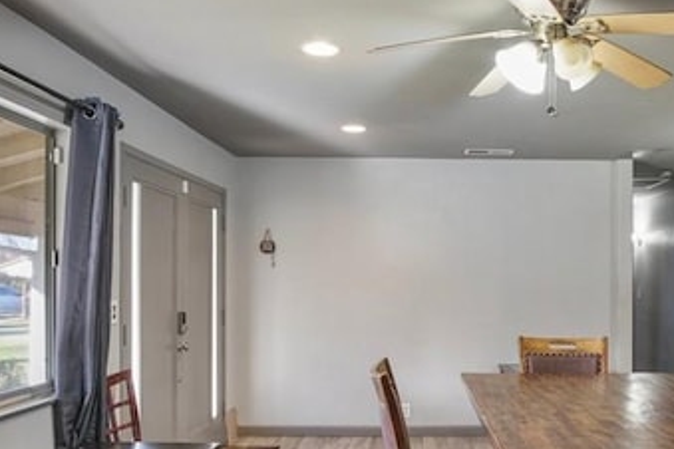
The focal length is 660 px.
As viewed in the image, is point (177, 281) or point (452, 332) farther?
point (452, 332)

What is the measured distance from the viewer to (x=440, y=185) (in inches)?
218

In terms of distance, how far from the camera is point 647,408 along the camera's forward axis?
6.98ft

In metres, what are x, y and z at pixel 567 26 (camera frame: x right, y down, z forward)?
(0.77, -0.65, 2.15)

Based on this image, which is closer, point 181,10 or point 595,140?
point 181,10

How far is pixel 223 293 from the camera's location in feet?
17.6

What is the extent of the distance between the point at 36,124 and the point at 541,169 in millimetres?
3839

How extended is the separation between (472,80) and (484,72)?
133 millimetres

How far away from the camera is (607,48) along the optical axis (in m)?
2.17

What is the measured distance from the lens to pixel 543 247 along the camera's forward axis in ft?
17.7

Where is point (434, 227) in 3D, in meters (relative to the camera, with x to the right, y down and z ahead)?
(0.83, 0.03, 5.51)

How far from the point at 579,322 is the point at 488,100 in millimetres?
2497

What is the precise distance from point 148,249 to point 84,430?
137 centimetres

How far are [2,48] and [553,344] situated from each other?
2732 mm

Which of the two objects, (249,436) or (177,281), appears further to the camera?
(249,436)

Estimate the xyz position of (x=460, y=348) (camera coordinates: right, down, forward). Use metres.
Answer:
(1.04, 1.05, 5.38)

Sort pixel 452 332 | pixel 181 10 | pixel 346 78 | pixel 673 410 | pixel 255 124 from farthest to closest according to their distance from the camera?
pixel 452 332, pixel 255 124, pixel 346 78, pixel 181 10, pixel 673 410

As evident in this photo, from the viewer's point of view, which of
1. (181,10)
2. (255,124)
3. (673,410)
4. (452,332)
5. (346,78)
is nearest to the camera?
(673,410)

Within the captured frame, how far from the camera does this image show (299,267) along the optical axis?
561 centimetres

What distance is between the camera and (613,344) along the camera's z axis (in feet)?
17.1

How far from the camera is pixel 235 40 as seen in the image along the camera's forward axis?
296cm

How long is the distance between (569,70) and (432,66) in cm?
101

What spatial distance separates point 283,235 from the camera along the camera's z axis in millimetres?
5655
